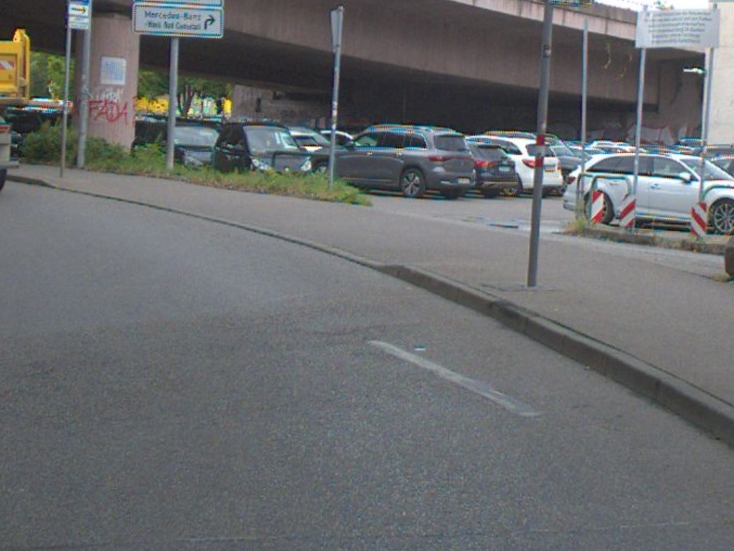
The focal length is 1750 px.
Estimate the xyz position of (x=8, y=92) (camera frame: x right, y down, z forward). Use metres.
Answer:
(-5.97, -2.91, 29.32)

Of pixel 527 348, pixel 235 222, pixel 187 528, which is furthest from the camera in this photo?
pixel 235 222

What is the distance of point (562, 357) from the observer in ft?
38.3

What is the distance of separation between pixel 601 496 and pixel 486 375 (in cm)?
336

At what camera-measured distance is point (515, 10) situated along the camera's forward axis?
6736 centimetres

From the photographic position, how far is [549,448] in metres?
8.52

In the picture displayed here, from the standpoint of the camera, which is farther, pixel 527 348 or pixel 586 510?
pixel 527 348

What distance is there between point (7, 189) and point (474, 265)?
1443 centimetres

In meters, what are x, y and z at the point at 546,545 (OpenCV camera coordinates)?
(0.67, 0.95, 6.59)

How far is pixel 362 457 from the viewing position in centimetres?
825

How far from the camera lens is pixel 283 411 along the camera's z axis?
9.59 metres

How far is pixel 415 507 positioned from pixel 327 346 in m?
5.00

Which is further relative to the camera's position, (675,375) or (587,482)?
(675,375)

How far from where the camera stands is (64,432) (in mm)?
8982

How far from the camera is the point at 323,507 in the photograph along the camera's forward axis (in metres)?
7.34

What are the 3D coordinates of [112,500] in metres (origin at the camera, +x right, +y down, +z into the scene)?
(-1.06, 0.89, 7.47)

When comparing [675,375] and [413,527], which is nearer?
[413,527]

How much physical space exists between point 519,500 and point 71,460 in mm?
2176

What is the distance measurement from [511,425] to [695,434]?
0.94 m

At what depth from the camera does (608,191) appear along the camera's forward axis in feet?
111

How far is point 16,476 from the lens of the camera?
7.89m

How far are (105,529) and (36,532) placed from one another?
26 centimetres

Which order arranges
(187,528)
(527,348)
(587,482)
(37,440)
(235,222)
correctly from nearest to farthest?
(187,528) < (587,482) < (37,440) < (527,348) < (235,222)
